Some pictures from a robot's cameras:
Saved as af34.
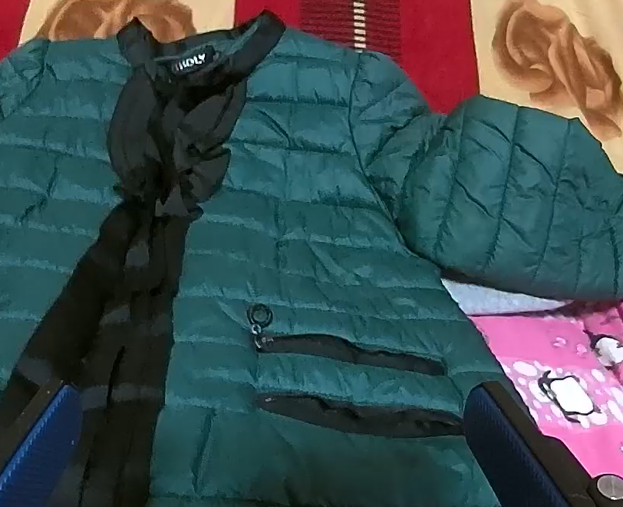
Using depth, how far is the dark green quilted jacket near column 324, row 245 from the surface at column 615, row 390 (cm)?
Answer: 25.5 cm
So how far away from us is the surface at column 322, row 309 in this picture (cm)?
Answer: 27.4 cm
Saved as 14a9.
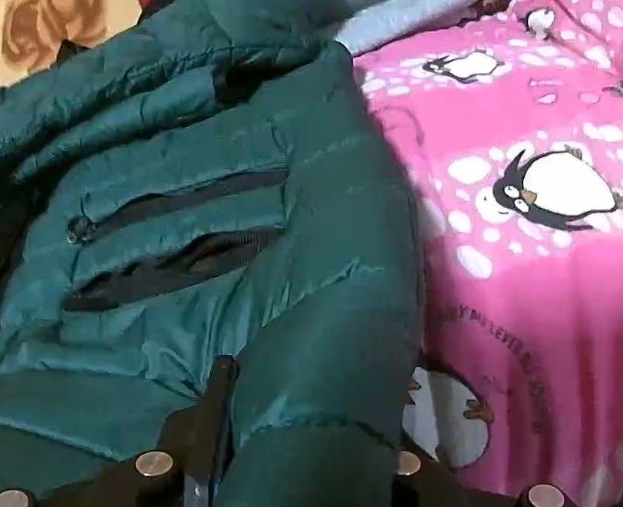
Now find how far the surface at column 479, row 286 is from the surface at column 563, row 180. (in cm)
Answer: 6.1 cm
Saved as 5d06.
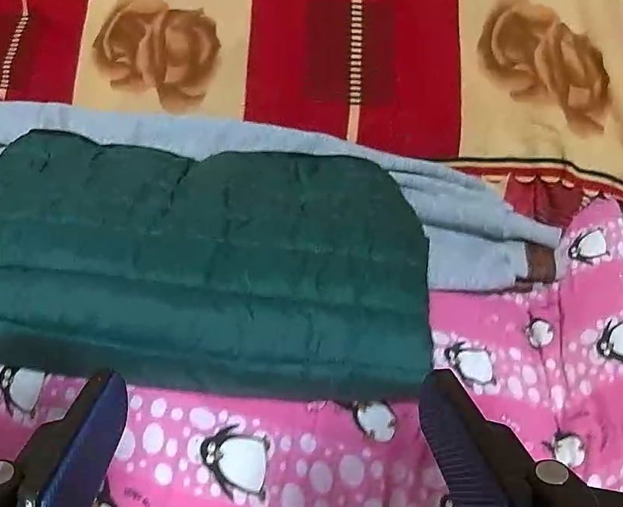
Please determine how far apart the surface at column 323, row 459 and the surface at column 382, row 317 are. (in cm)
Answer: 10.8 cm
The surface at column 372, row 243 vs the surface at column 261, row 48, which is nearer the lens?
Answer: The surface at column 372, row 243
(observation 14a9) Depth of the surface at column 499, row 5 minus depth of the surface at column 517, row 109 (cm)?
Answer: 12.4 cm
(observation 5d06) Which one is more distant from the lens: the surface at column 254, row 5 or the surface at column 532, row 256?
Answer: The surface at column 254, row 5
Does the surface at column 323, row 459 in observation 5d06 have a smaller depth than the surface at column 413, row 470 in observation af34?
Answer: No
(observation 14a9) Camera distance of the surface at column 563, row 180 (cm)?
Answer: 16.9 cm
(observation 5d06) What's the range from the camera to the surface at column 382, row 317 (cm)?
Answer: 32.4 cm
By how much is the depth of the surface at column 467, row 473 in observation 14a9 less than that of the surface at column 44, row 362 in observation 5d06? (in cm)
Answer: 18.7 cm
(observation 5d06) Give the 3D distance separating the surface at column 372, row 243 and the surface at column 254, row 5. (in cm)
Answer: 36.6 cm
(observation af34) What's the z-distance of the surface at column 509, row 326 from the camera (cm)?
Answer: 34.0 cm
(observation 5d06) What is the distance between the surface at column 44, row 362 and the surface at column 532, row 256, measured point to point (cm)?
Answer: 46.8 cm
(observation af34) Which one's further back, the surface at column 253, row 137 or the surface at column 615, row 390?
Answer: The surface at column 253, row 137
